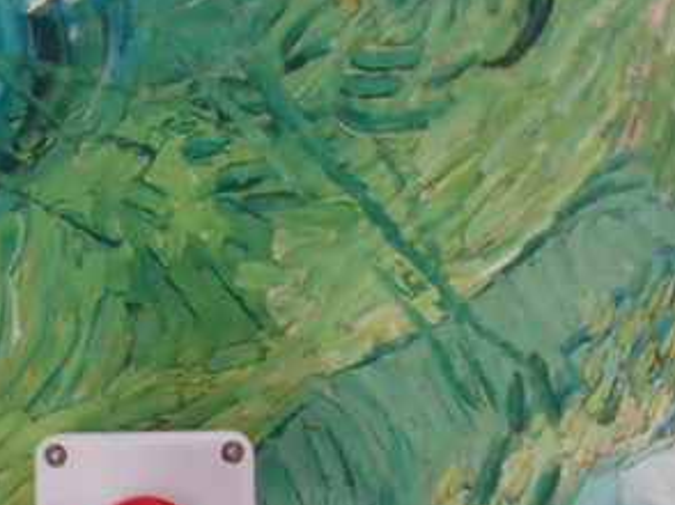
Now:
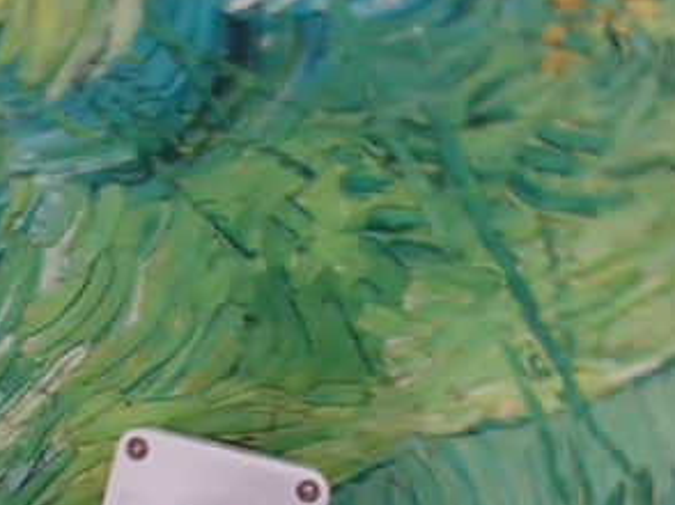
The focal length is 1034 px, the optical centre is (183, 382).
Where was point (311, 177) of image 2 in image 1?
[152, 154]
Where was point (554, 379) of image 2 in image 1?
[430, 291]
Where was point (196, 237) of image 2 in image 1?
[57, 239]
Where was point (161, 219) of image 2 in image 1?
[18, 230]
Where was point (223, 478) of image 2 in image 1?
[148, 461]
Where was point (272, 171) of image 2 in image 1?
[112, 157]
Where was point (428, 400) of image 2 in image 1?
[320, 340]
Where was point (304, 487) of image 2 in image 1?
[228, 450]
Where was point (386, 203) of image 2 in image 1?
[231, 162]
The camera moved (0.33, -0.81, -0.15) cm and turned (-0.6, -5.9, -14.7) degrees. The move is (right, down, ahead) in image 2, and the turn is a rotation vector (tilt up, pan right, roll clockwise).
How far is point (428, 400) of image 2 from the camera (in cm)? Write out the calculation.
Same point in image 1: (320, 340)
Lens distortion: small
Corrected for the turn = (320, 340) rotated by (0.6, 5.9, 14.7) degrees = (437, 379)
Disparity in y = 379 - 400 = -21 px
Pixels from centre = 379 - 382 = -3 px
Depth = (focal length × move down - pixels from centre × move ahead) / disparity = (1034 × (-0.81) - (-3) × (-0.15)) / (-21) = (-837.54 - 0.45) / (-21) = -837.99 / (-21) = 39.9 cm
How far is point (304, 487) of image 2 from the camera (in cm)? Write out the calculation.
Same point in image 1: (228, 450)
Lens distortion: small
Corrected for the turn = (228, 450) rotated by (0.6, 5.9, 14.7) degrees = (317, 463)
Disparity in y = 463 - 487 = -24 px
Pixels from centre = 463 - 382 = 81 px
Depth = (focal length × move down - pixels from centre × move ahead) / disparity = (1034 × (-0.81) - 81 × (-0.15)) / (-24) = (-837.54 - (-12.15)) / (-24) = -825.39 / (-24) = 34.4 cm
